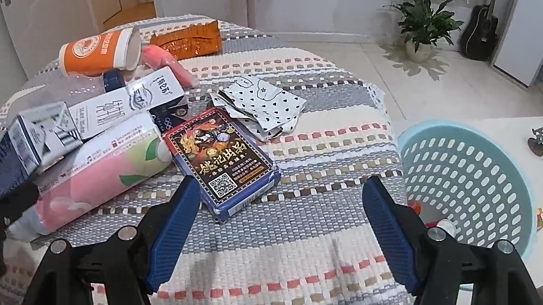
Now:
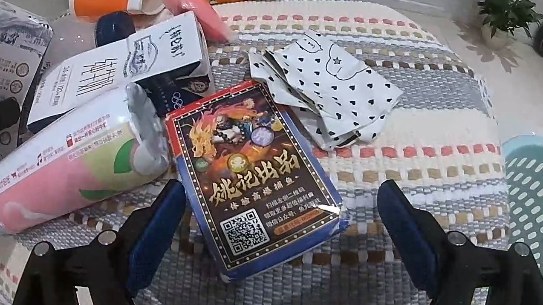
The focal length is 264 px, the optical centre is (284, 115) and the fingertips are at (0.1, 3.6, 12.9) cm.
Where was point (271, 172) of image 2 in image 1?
[231, 153]
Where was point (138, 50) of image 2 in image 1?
[136, 93]
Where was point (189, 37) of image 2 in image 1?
[171, 82]
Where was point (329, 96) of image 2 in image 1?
[261, 111]
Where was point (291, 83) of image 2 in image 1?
[237, 106]
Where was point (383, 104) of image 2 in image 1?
[294, 110]
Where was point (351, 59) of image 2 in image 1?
[272, 87]
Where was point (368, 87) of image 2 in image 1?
[284, 102]
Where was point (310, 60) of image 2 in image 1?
[247, 92]
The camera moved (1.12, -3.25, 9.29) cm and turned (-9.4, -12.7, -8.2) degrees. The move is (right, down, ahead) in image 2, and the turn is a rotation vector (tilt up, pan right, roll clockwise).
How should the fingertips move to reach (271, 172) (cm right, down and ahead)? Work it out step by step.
Match in image 1: (231, 153)
Lens distortion: small
Corrected for the turn = (231, 153) rotated by (9.4, 12.7, 8.2) degrees = (289, 105)
Parallax in y = 105 − 172 = -67 px
Pixels from centre = 105 − 115 = -10 px
Depth = (focal length × move down − pixels from centre × move ahead) / parallax = (264 × (-3.25) − (-10) × 9.29) / (-67) = (-858 − (-92.9)) / (-67) = -765.1 / (-67) = 11.4 cm
Right of the camera = (x − centre x) × depth / focal length = (271 − 284) × 11.4 / 264 = -0.6 cm
Down from the camera = (y − centre y) × depth / focal length = (172 − 115) × 11.4 / 264 = 2.5 cm
From the fingertips = (right, down, depth) − fingertips = (-0.6, 2.5, 11.4) − (0.1, 3.6, 12.9) = (-0.7, -1.1, -1.5) cm
Between the fingers? maybe
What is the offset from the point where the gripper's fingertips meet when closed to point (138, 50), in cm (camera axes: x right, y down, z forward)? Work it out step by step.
Match in image 1: (136, 93)
Lens distortion: significant, but it mostly cancels in the depth
Corrected for the turn = (136, 93) rotated by (9.4, 12.7, 8.2) degrees = (209, 37)
Parallax in x = 209 − 138 = 71 px
Pixels from centre = 209 − 284 = -75 px
Depth = (focal length × move right − pixels from centre × move ahead) / parallax = (264 × 1.12 − (-75) × 9.29) / 71 = (295.68 − (-696.75)) / 71 = 992.43 / 71 = 14.0 cm
Right of the camera ≈ -8.9 cm
Down from the camera ≈ -4.0 cm
From the fingertips = (right, down, depth) − fingertips = (-8.9, -4.0, 14.0) − (0.1, 3.6, 12.9) = (-9.0, -7.6, 1.1) cm
Between the fingers? no
